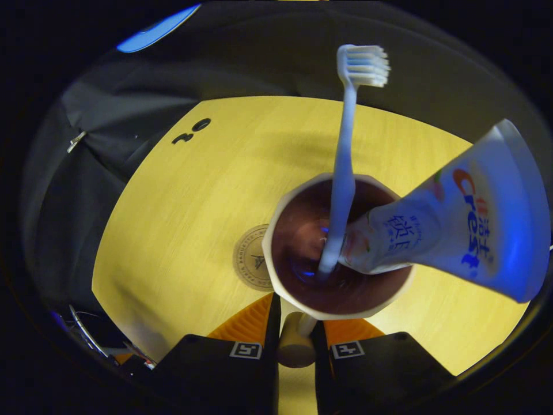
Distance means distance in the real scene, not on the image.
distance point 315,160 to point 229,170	14.4 cm
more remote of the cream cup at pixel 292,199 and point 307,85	point 307,85
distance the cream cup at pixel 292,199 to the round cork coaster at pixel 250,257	16.2 cm
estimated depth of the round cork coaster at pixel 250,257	23.2 cm
